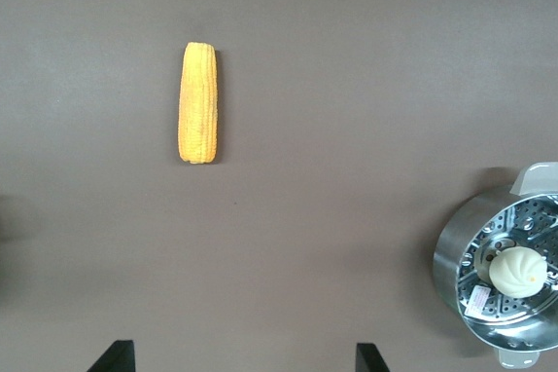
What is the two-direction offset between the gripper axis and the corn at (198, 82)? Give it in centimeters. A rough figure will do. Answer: 8 centimeters to the left, 19 centimeters up.
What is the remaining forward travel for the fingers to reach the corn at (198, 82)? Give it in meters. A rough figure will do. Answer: 0.34 meters.
